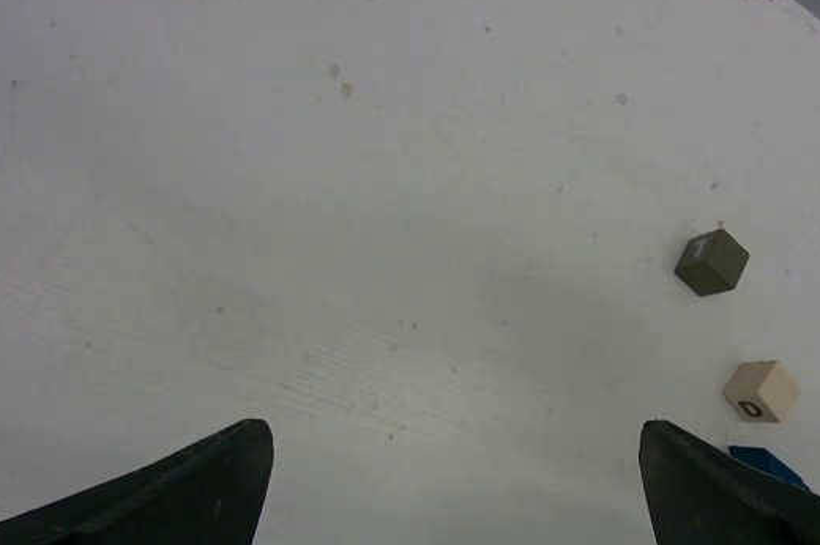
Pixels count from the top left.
If a scanner read this picture from top to bottom, which of the beige cube located at (762, 392) or the dark grey-brown cube located at (713, 262) would get scanned first? Answer in JSON.
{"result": "the dark grey-brown cube"}
If y increases upward from the bottom of the image, is the y of the dark grey-brown cube located at (713, 262) minus the y of the beige cube located at (762, 392) negative or positive? Answer in JSON.
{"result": "positive"}
